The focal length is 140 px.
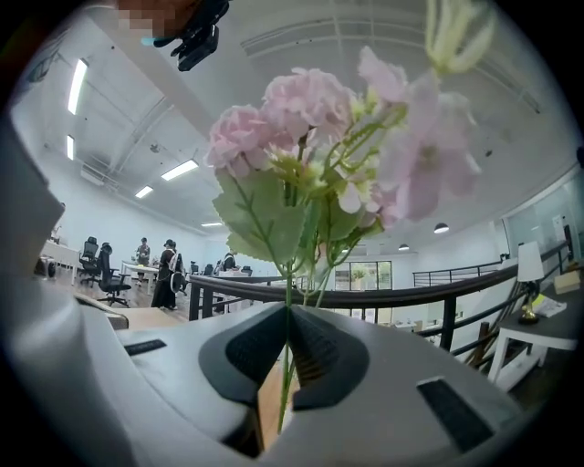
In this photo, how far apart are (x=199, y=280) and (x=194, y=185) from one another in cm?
425.6

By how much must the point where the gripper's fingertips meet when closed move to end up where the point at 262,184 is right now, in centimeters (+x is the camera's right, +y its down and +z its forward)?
(-1.3, -8.6, -1.8)

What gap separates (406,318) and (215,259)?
8.767 meters

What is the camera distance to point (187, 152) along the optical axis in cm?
243.7

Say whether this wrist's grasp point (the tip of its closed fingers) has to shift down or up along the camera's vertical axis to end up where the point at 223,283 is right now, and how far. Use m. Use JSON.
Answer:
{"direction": "down", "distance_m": 0.239}

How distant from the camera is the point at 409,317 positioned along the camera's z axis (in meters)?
4.078

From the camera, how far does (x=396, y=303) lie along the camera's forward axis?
482mm

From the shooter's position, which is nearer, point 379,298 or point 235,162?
point 235,162

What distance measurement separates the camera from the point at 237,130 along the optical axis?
74 millimetres

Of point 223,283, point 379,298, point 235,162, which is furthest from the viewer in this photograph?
point 223,283

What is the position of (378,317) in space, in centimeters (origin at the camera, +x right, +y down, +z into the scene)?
(361.9, 356.2, 474.3)

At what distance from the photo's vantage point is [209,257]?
19.986ft

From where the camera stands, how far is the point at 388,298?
496 mm

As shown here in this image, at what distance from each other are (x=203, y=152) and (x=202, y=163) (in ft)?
1.388

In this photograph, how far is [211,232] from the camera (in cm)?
644.9

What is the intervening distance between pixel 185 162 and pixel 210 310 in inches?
99.66

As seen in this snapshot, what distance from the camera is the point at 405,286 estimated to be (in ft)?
14.435

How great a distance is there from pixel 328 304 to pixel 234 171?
0.627 metres

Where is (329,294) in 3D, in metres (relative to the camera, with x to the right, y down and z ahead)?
(0.167, 0.271, 0.576)

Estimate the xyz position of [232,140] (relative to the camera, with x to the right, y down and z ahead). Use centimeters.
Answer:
(-3.9, -6.0, 7.5)

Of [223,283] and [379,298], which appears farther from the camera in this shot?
[223,283]

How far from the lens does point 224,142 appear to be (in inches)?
2.98

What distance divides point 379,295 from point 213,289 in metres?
0.893

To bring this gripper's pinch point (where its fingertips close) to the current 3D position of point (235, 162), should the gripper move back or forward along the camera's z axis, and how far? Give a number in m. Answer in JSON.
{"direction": "back", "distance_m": 0.025}

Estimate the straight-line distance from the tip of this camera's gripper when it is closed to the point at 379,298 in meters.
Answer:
0.599

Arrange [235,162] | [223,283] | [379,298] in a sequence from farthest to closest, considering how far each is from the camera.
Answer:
[223,283] > [379,298] > [235,162]
